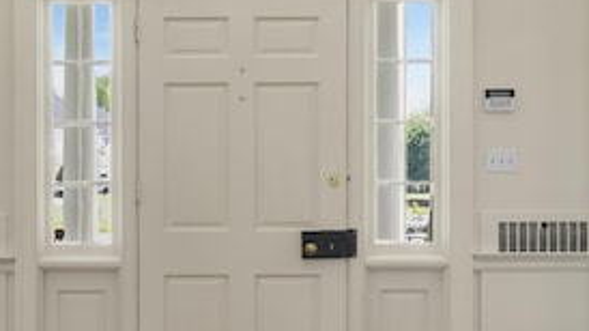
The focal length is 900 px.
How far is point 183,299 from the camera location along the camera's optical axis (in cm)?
495

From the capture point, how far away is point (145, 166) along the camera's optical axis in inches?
195

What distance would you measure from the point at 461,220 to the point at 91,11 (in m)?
2.36

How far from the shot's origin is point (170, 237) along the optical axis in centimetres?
495

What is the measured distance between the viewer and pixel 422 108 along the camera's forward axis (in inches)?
202

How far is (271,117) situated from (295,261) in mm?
804

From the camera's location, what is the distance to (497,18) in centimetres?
501

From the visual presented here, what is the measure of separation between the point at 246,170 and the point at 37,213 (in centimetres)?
116

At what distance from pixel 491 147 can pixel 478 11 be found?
748 millimetres

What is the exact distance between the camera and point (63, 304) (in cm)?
494

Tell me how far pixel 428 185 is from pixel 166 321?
164 cm

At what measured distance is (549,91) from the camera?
502cm

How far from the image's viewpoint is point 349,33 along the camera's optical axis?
500 centimetres

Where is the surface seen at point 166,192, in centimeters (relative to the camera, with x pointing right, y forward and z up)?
(-71, 496, -15)

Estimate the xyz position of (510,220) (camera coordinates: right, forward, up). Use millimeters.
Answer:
(1180, 4996, -300)

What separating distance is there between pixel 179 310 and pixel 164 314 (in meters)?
0.09

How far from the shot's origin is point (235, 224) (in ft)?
16.3

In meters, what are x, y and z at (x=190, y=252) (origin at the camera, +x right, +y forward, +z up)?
(-0.57, 4.96, -0.48)
